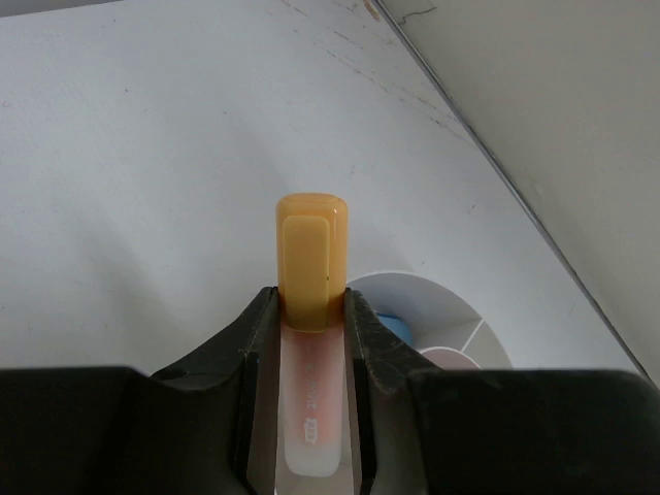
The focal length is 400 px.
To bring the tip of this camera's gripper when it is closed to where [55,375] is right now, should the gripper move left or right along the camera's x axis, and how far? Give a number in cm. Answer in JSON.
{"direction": "left", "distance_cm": 1.8}

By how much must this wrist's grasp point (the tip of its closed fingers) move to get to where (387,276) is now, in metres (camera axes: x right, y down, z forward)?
(0.035, -0.004, 0.066)

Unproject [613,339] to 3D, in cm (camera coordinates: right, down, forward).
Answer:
(29.4, 9.1, 41.9)

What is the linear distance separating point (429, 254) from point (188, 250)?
0.200 meters

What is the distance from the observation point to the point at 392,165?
36.9 centimetres

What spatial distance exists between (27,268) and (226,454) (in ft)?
0.732

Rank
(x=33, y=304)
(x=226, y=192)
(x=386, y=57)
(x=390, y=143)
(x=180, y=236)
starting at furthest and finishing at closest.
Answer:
(x=386, y=57) → (x=390, y=143) → (x=226, y=192) → (x=180, y=236) → (x=33, y=304)

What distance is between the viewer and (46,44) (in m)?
0.272

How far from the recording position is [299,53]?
0.368 meters

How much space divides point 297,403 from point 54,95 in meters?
0.258

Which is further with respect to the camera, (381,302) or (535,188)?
(535,188)

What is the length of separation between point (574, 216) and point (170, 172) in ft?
1.309

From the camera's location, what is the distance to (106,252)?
9.63 inches

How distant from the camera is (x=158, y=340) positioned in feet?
0.787

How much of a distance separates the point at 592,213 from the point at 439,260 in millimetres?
188

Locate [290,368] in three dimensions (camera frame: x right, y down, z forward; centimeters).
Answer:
(-1.6, 4.3, 15.0)

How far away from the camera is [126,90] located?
285mm

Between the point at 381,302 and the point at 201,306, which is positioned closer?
the point at 381,302

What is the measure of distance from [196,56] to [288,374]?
27.9 centimetres

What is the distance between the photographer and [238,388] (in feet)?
0.240

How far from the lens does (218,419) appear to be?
0.060m

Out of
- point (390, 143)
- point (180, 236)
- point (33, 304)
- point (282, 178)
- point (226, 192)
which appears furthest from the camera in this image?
point (390, 143)

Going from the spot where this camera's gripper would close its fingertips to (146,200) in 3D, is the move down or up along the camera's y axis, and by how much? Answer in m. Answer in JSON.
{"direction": "up", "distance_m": 0.051}

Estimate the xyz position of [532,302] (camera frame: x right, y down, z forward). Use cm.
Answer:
(19.3, 4.8, 38.7)

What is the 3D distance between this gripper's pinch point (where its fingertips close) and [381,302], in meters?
0.091

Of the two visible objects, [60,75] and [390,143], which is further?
[390,143]

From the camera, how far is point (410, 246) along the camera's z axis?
34.6 centimetres
